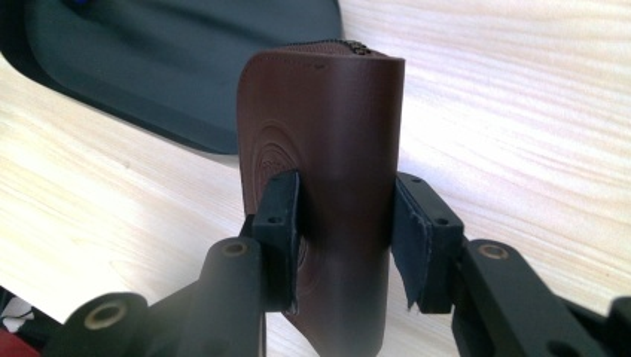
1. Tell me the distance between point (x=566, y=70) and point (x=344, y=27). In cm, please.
14 cm.
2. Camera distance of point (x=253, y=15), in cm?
24 cm.
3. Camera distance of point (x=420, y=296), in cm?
8 cm.
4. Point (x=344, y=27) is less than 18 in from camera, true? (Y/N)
Y.
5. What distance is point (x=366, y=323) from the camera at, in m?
0.11 m.
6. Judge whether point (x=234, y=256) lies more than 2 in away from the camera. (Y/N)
Y.
